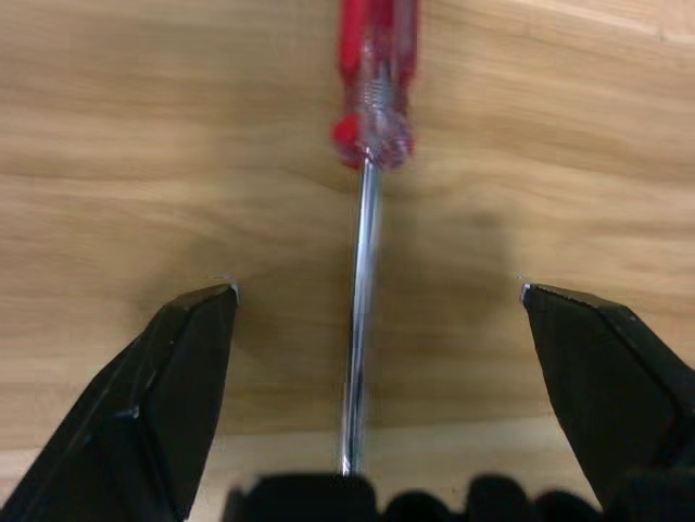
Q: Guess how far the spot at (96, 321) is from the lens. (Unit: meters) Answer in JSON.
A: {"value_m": 0.100}
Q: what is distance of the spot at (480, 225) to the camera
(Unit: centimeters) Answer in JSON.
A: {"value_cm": 12.4}
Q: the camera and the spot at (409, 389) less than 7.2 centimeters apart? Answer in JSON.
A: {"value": false}
